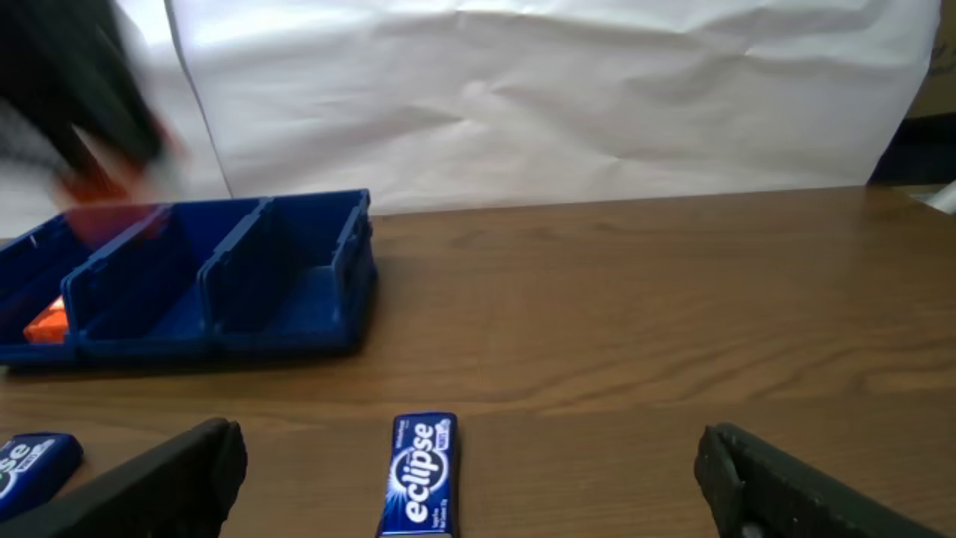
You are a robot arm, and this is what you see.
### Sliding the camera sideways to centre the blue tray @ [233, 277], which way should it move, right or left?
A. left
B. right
A.

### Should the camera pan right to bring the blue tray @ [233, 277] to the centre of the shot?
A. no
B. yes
A.

